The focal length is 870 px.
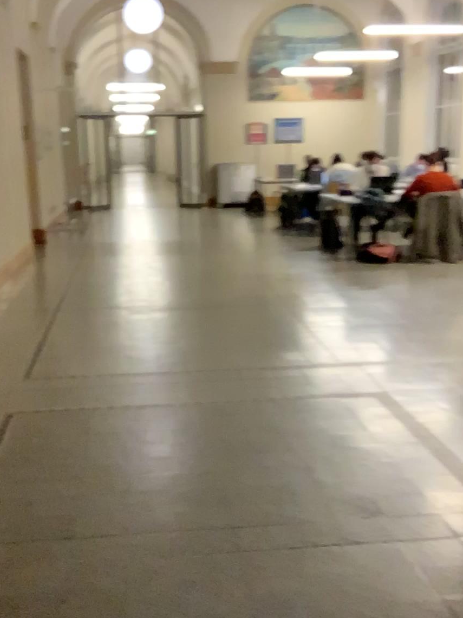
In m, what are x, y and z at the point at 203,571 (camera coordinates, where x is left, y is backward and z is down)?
(0.10, -2.88, 0.88)

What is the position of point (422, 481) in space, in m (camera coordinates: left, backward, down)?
(-0.80, -3.61, 0.72)

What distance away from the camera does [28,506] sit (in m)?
3.43

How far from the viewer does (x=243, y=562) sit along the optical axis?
2939 millimetres

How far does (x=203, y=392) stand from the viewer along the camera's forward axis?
4.94 m

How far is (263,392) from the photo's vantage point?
4.93 m

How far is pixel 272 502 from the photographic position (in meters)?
3.45

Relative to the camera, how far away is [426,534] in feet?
10.3

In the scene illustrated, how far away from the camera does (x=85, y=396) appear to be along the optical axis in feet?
16.0

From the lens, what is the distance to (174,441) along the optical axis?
13.7 ft

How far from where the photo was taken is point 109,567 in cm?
292
